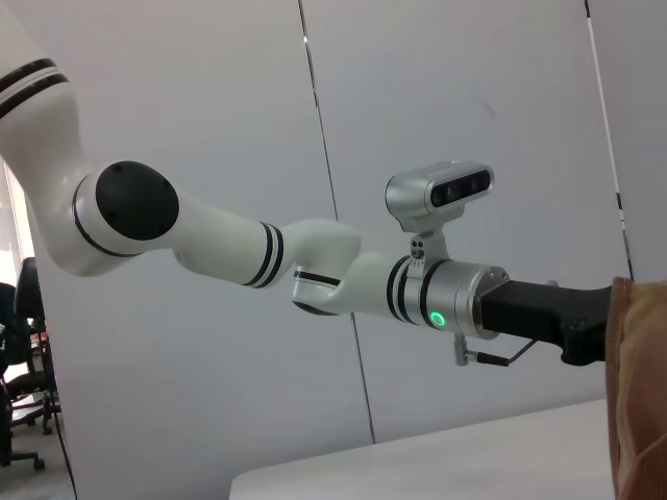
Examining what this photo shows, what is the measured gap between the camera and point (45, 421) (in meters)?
4.643

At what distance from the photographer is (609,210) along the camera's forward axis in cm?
90.6

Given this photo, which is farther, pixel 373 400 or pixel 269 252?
pixel 373 400

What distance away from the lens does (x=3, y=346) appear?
3270 mm

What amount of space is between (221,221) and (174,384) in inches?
15.80

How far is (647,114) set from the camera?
0.855 metres

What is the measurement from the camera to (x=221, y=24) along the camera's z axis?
2.785 feet

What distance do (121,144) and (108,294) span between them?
0.644 ft

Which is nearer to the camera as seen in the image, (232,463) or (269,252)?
(269,252)

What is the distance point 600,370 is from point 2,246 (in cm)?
471.8

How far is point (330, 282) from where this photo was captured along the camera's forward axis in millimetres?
579

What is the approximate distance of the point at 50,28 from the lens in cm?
81.9

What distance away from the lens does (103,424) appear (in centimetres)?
82.0

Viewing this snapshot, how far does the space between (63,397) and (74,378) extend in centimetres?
2.7

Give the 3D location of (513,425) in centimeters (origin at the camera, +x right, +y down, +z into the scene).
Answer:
(22.4, 22.6, 82.4)

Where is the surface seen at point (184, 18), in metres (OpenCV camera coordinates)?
(-0.206, -0.309, 0.843)

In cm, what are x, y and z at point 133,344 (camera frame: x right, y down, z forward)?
(-26.9, 12.1, 82.7)

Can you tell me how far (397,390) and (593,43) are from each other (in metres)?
0.562

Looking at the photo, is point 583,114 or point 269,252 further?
point 583,114

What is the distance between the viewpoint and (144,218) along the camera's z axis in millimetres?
452

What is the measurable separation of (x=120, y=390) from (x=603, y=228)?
69.8cm
